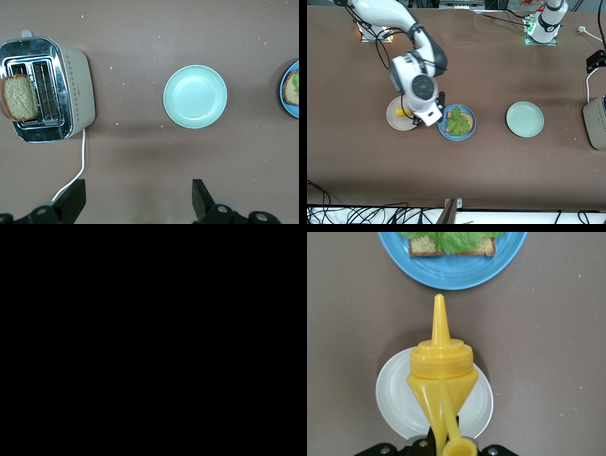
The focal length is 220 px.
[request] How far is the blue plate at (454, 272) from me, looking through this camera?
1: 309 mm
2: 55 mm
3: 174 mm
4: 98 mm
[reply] 1
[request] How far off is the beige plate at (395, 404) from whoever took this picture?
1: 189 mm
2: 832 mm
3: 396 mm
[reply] 3
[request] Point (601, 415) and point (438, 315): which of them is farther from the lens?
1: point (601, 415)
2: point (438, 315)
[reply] 1
